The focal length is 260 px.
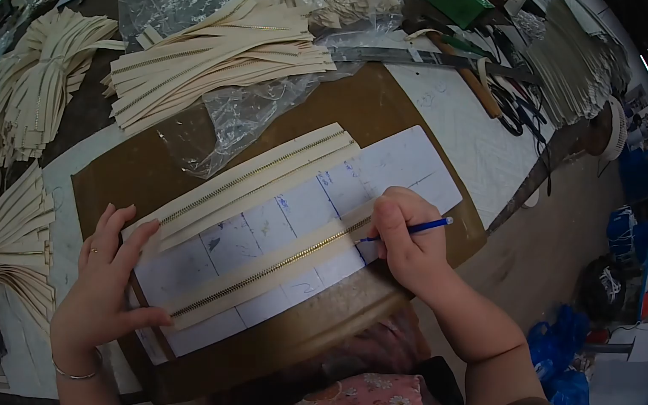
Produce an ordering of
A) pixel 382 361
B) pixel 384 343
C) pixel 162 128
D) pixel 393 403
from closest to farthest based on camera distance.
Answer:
pixel 393 403 < pixel 162 128 < pixel 382 361 < pixel 384 343

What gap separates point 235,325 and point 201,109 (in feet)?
0.804

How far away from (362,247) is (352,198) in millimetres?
52

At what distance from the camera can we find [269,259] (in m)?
0.248

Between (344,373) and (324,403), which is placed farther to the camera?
(344,373)

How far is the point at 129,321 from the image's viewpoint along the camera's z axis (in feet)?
0.566

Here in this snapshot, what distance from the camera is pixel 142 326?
18.4 cm

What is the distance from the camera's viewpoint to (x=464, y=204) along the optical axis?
0.310 m

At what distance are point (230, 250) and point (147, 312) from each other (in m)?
0.108

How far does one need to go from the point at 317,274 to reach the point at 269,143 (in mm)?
147

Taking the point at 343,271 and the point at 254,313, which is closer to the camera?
the point at 254,313

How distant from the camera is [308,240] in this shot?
0.854ft

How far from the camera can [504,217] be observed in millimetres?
339

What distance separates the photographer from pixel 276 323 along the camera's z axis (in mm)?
234

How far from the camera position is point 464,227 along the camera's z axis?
301 millimetres

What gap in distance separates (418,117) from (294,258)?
24.9cm

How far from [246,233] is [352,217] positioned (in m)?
0.110

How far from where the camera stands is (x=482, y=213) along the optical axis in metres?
0.321

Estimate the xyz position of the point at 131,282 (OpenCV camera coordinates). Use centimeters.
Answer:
(-19.9, 8.5, 21.0)

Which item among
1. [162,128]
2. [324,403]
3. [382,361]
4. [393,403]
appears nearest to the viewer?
[393,403]

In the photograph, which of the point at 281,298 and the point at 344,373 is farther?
the point at 344,373

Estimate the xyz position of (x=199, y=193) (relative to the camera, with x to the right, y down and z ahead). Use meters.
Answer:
(-0.127, -0.009, 0.246)

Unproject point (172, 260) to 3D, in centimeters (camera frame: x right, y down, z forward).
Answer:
(-15.1, 5.9, 22.7)
